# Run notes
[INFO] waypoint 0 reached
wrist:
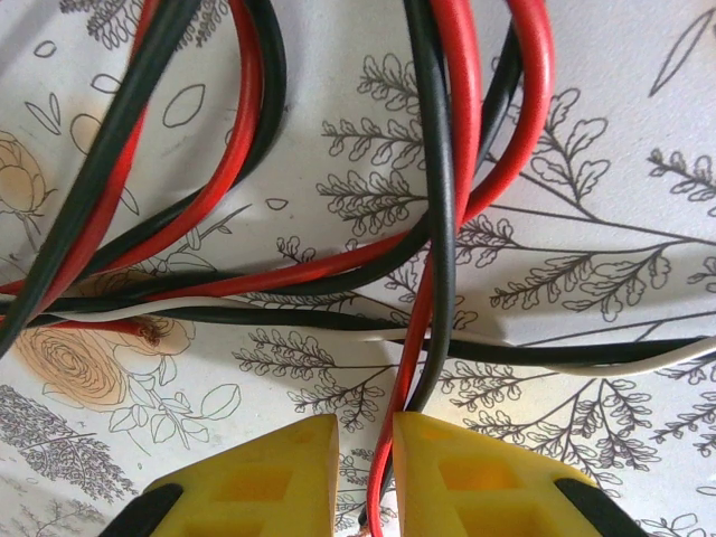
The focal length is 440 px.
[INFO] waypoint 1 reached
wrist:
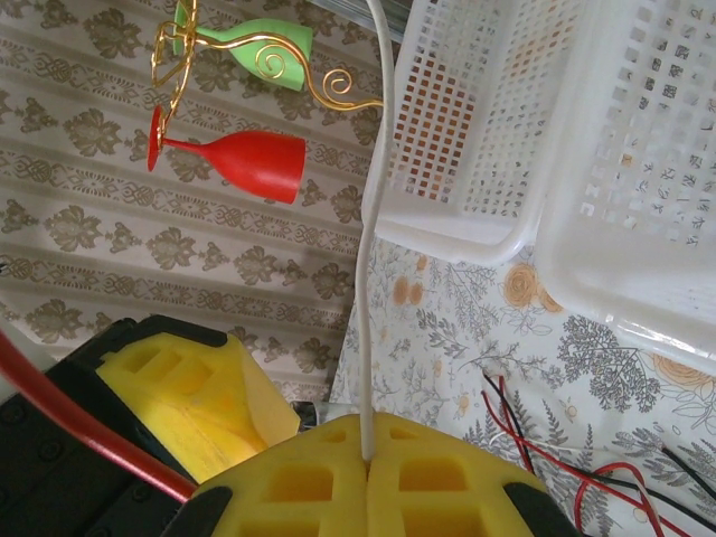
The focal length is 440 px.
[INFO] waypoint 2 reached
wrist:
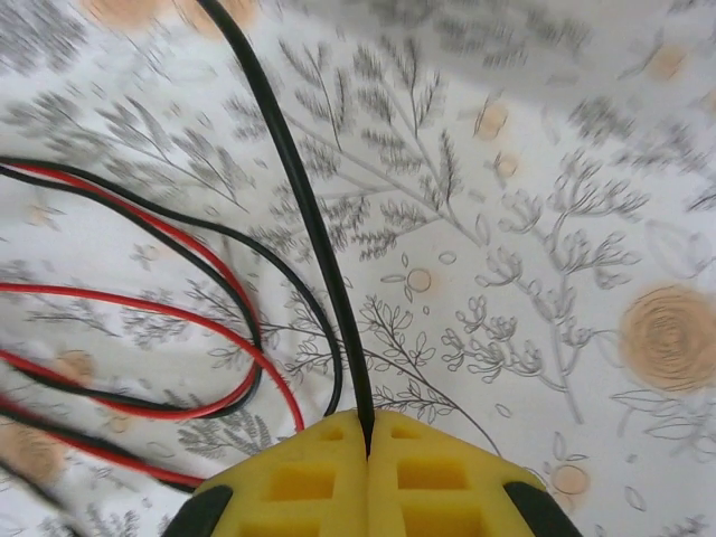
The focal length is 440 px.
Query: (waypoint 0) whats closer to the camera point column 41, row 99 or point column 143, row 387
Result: Point column 41, row 99
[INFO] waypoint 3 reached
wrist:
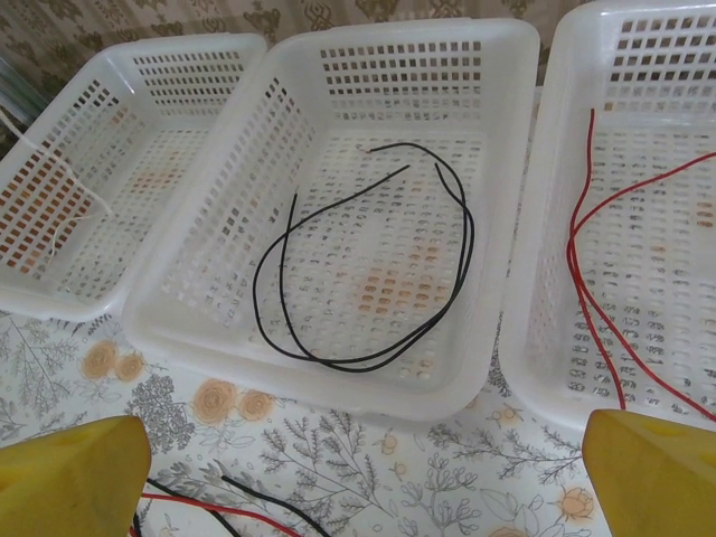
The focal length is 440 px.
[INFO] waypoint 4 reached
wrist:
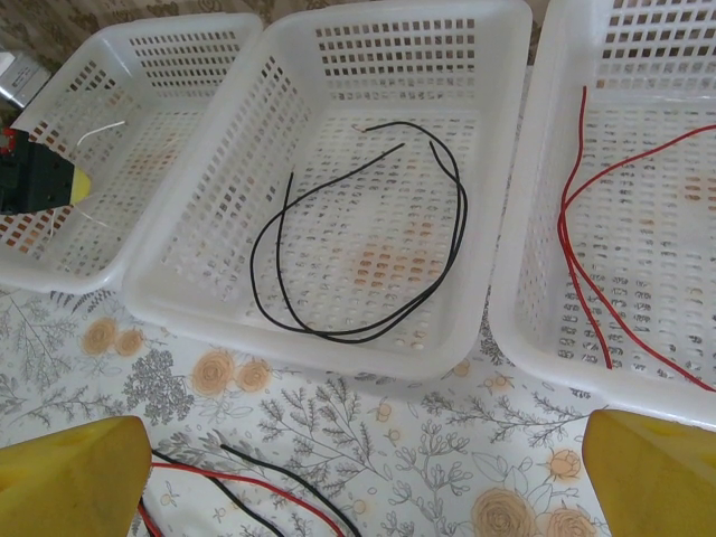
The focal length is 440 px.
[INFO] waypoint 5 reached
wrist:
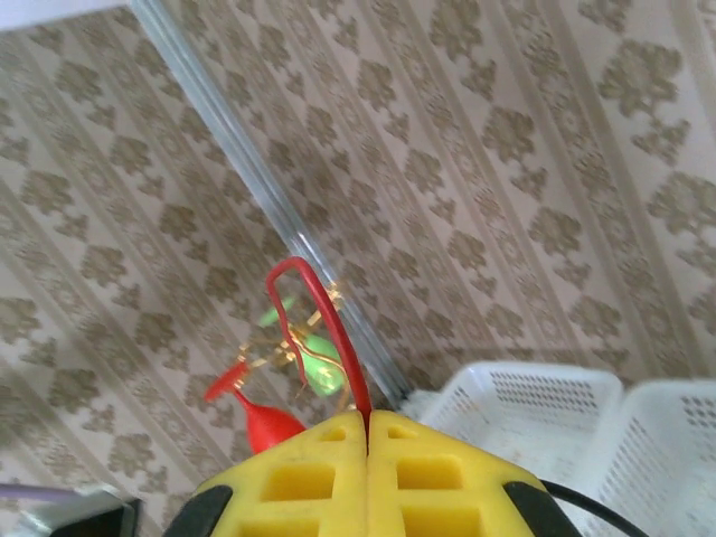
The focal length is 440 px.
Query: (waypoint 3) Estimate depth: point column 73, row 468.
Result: 71 mm
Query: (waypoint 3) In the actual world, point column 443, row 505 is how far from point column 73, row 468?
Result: 282 mm
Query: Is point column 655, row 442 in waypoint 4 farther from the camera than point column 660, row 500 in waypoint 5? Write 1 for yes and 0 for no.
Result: 0
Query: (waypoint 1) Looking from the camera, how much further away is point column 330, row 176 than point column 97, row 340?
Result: 619 mm
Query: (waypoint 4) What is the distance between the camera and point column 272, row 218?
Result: 441 mm
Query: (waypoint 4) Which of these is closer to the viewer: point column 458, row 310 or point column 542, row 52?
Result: Point column 458, row 310
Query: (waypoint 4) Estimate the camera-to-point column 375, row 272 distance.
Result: 391 mm
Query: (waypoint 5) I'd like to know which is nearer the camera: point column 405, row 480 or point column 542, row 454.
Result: Point column 405, row 480
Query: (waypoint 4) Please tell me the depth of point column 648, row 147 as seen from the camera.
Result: 382 mm
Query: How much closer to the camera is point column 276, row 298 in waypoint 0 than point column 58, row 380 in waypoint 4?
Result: 341 mm
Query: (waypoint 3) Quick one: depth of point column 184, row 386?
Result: 397 mm
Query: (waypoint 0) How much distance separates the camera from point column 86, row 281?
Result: 100 mm
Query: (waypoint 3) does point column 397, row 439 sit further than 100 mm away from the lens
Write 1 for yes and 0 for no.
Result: 1
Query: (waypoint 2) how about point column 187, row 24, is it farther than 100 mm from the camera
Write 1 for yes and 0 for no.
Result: 1
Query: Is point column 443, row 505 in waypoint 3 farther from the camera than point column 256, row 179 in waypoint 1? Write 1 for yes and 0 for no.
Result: 0
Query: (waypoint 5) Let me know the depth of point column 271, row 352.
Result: 847 mm
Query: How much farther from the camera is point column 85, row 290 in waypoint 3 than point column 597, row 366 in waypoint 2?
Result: 322 mm
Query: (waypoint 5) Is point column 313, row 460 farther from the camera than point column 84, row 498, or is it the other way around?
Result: Point column 84, row 498
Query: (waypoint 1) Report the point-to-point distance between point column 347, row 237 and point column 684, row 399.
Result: 591 mm
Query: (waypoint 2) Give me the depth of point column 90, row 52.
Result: 179 mm
